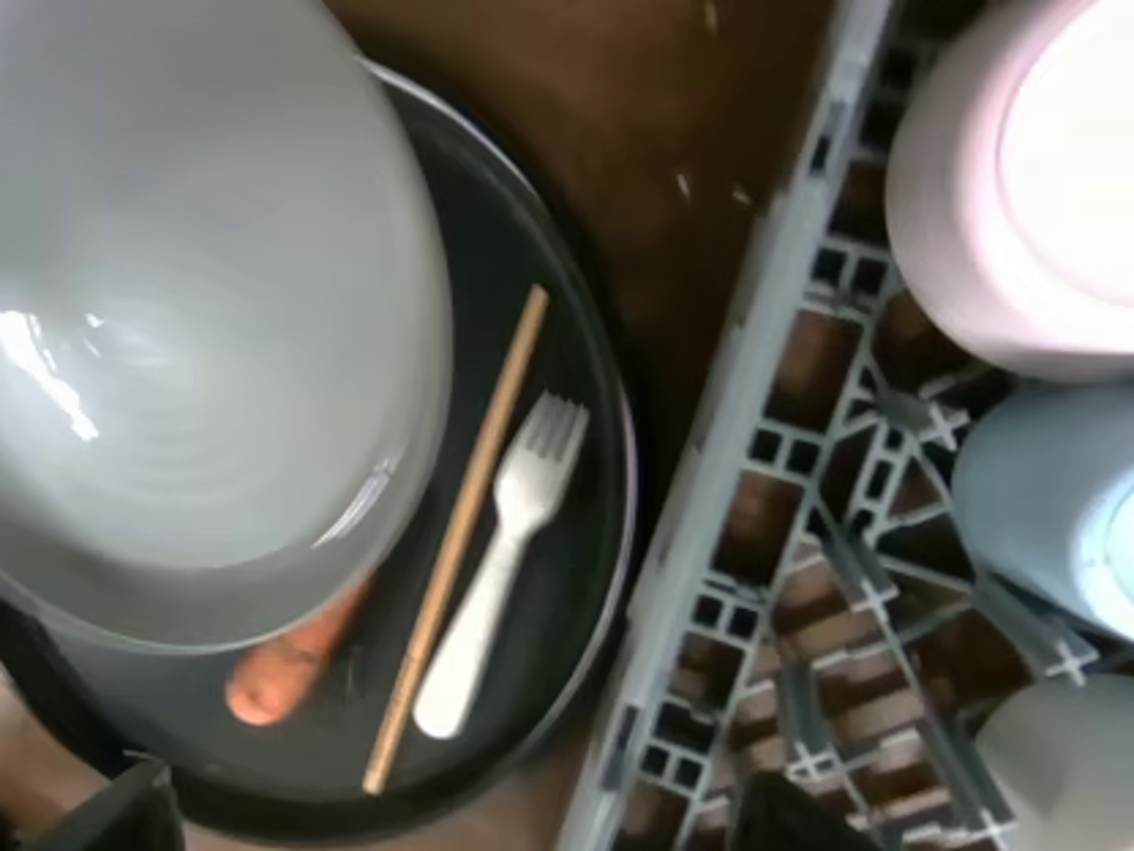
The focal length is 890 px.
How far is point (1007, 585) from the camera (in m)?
0.29
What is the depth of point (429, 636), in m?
0.39
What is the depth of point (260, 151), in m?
0.21
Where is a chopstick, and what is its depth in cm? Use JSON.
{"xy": [481, 467], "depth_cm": 37.1}
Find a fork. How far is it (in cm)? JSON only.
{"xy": [541, 459], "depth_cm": 35.8}
